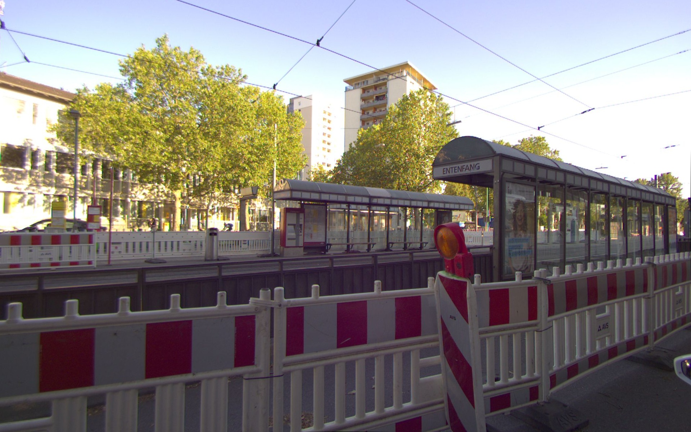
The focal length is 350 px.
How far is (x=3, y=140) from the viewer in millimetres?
28825

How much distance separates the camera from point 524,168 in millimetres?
7289

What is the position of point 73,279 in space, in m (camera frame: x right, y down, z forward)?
(-7.15, 1.53, 9.22)

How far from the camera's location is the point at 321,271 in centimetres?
1048

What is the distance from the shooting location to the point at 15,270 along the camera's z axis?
2762 mm

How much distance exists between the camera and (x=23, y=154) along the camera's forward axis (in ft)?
98.5

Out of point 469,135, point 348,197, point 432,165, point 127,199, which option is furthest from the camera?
point 127,199

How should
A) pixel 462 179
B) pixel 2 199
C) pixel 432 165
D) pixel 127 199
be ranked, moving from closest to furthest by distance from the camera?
pixel 432 165 < pixel 462 179 < pixel 2 199 < pixel 127 199

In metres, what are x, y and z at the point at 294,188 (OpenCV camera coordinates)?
(-2.06, -1.11, 13.69)

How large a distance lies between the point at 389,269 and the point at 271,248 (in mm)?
10534

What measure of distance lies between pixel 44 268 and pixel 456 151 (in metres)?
6.78

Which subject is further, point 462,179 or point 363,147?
point 363,147

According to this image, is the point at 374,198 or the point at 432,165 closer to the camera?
the point at 432,165

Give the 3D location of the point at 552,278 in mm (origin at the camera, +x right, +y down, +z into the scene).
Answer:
(5010, 1403, 8664)

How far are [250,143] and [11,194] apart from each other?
20508 millimetres

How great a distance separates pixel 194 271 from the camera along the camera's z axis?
33.3ft

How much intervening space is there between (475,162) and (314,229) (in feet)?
32.7

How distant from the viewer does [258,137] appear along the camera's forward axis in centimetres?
3261

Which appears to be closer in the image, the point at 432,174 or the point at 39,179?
the point at 432,174

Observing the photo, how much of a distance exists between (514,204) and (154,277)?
8.79 m

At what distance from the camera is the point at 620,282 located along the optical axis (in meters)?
3.69

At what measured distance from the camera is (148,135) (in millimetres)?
26991

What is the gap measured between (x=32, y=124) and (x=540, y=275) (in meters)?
39.6
